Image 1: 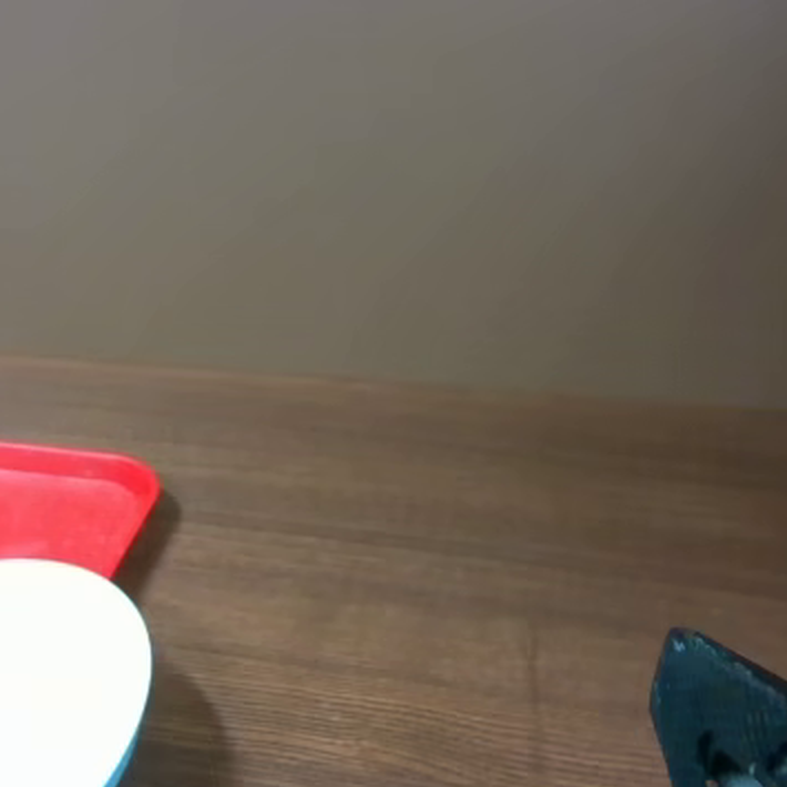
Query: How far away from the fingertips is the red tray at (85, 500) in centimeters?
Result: 37.8 cm
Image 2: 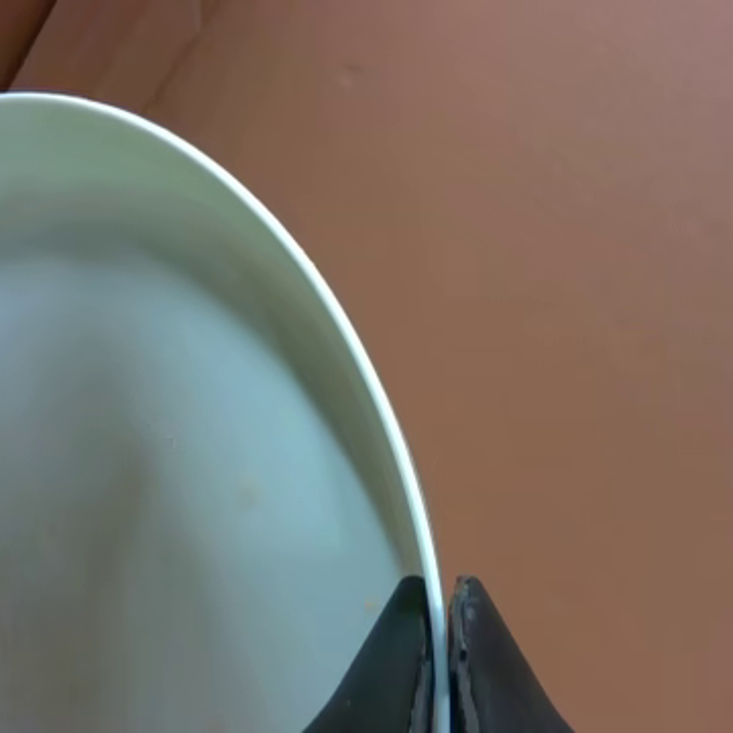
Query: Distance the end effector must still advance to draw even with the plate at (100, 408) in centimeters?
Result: 4.5 cm
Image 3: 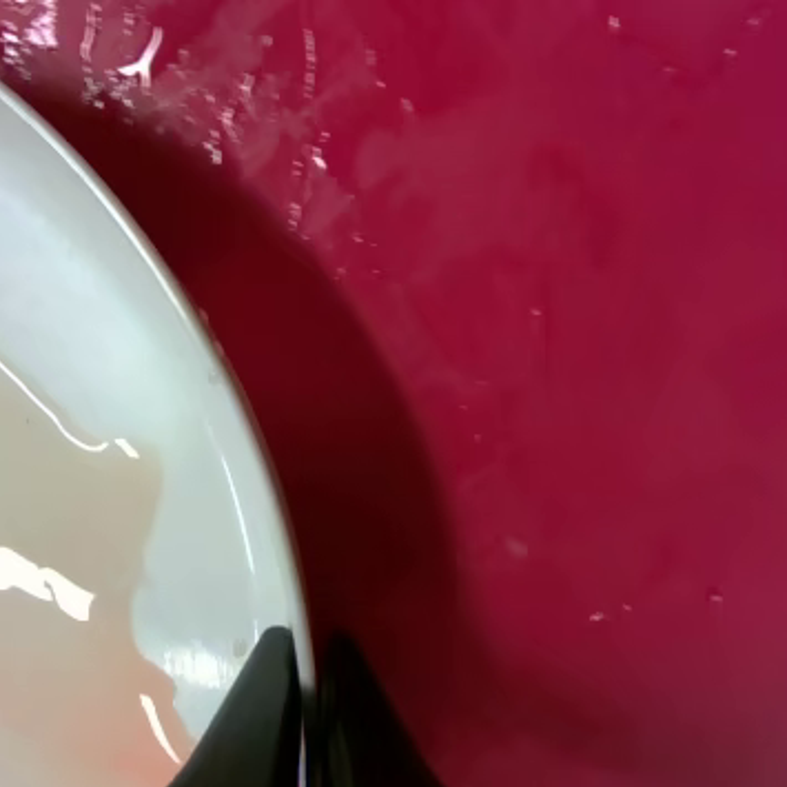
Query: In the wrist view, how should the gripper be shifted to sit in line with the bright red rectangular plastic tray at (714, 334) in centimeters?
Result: 4.5 cm right, 4.4 cm up
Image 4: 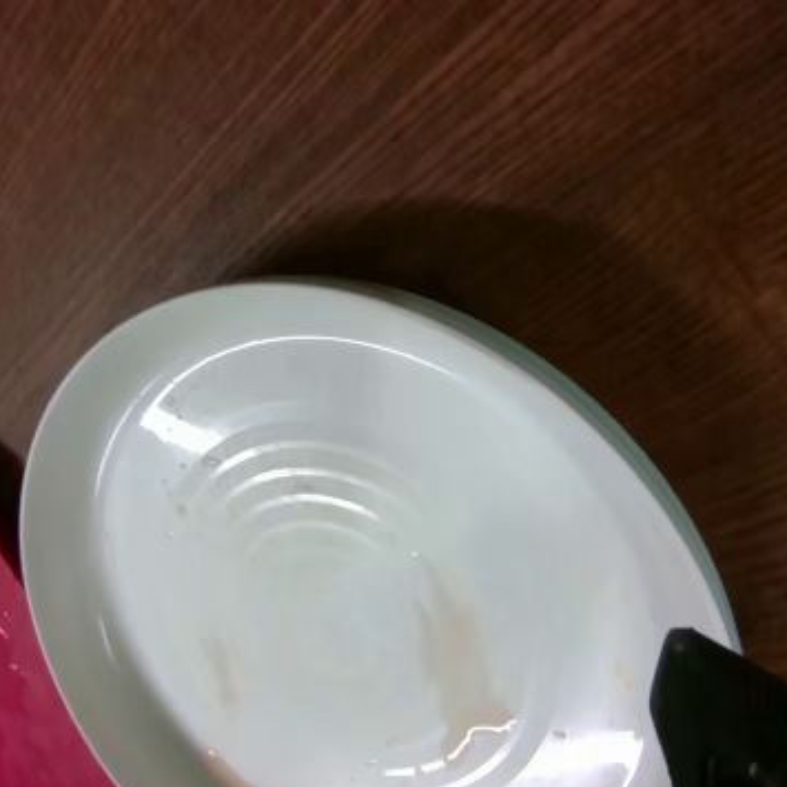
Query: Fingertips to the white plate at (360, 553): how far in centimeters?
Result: 9.2 cm
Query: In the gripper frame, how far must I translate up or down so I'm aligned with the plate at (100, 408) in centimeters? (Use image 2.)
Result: 0.8 cm up
